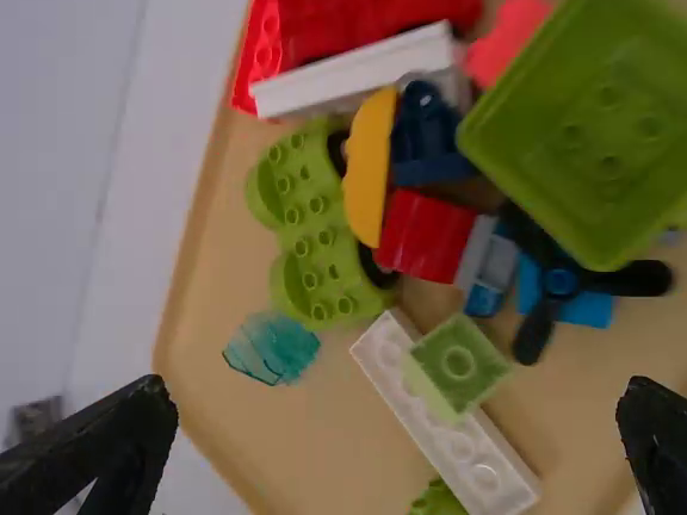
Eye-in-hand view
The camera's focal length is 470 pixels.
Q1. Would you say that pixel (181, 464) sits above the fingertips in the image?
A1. No.

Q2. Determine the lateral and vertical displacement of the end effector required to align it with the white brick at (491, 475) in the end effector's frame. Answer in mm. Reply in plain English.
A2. To center the white brick at (491, 475) on the tool axis, the gripper moves 41 mm to the right and 100 mm down.

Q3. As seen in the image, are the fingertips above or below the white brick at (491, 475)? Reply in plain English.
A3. The fingertips appear above the white brick at (491, 475) in the image.

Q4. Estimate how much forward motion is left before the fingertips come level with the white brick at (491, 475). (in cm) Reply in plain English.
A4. The along-axis distance from the fingertips to the white brick at (491, 475) works out to 6 cm.

